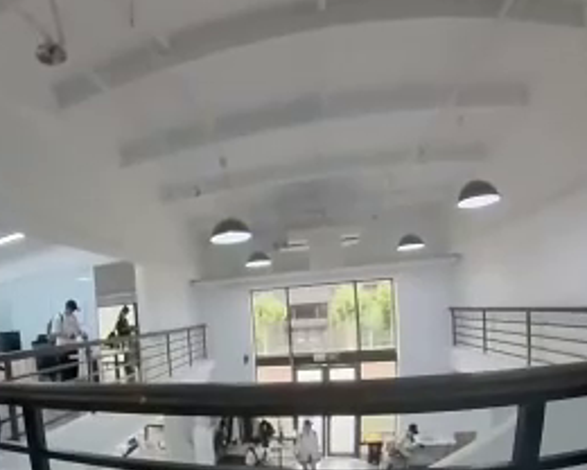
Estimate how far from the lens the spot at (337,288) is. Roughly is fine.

Along the camera's viewing axis, the spot at (337,288) is 6.82 m out.

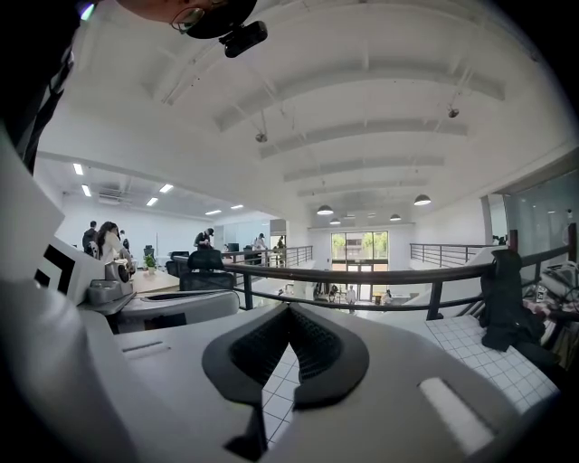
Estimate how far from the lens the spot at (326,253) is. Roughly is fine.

Along the camera's viewing axis, the spot at (326,253) is 6.32 m out.

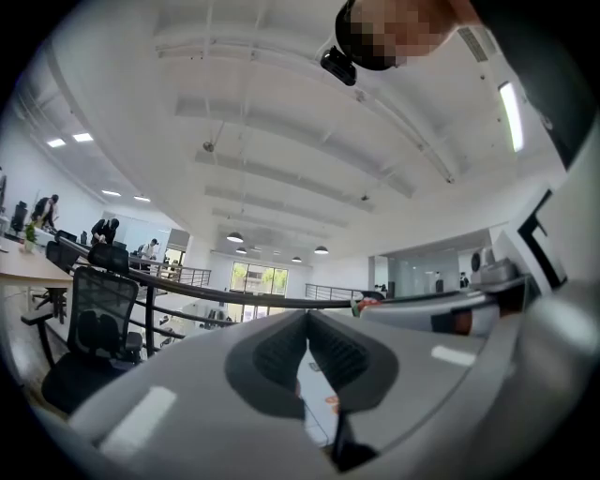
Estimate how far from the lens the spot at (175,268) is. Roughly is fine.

Along the camera's viewing axis, the spot at (175,268) is 3.73 m out.

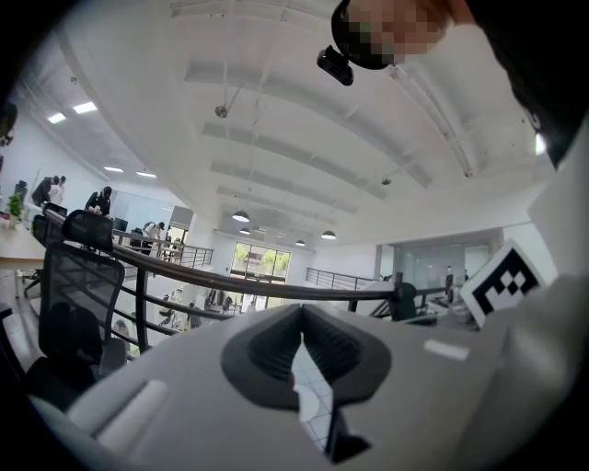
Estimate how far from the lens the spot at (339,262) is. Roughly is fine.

Along the camera's viewing axis, the spot at (339,262) is 5.62 m out.

